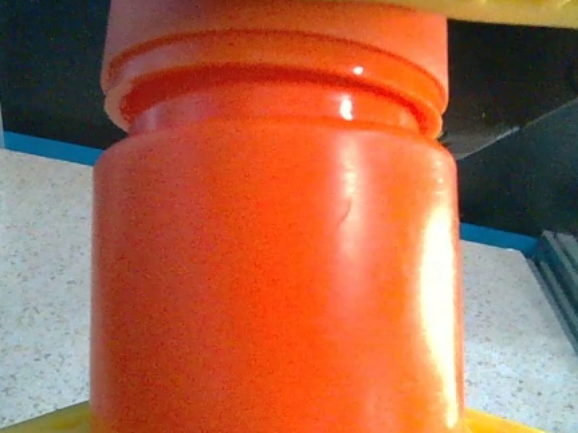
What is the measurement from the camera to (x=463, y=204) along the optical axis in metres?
0.656

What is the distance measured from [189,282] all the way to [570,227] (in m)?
0.705

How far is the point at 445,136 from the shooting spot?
0.118 metres

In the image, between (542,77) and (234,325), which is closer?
(234,325)

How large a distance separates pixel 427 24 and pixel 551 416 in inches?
16.28

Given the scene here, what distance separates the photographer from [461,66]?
12.4 centimetres

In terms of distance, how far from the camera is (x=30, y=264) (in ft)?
1.438

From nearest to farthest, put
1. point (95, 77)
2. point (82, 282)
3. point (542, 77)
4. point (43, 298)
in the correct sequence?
1. point (542, 77)
2. point (43, 298)
3. point (82, 282)
4. point (95, 77)

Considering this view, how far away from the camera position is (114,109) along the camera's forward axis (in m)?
0.068

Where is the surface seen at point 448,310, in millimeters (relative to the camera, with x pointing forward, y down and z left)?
(63, 11, -19)

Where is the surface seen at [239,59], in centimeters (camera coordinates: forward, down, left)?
(5.6, -1.7, 0.5)

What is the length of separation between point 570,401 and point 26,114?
671 millimetres

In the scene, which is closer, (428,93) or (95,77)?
(428,93)

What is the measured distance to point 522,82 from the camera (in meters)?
0.118

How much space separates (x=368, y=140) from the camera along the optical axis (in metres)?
0.056

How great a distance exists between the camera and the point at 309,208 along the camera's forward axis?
54 millimetres

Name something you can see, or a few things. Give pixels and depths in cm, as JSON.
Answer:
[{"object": "orange bottle", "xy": [278, 321], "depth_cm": 5.2}]
